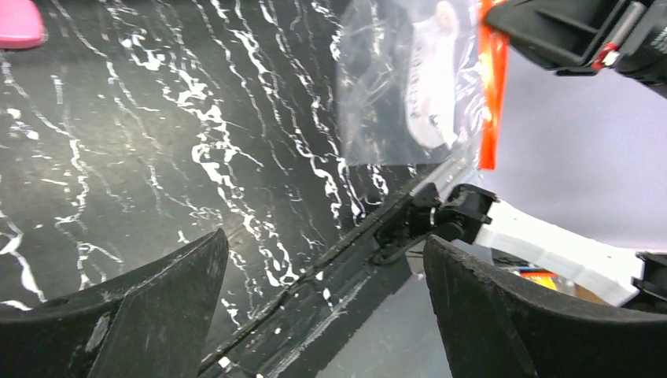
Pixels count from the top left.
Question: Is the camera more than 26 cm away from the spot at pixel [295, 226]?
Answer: Yes.

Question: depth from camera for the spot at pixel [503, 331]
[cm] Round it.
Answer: 8 cm.

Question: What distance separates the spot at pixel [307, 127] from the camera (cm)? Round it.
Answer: 50 cm.

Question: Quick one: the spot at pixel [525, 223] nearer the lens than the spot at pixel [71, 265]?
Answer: No.

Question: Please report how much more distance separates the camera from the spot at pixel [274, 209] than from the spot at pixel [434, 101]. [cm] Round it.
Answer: 17 cm.

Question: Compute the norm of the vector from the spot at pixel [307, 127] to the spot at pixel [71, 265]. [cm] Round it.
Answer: 32 cm.

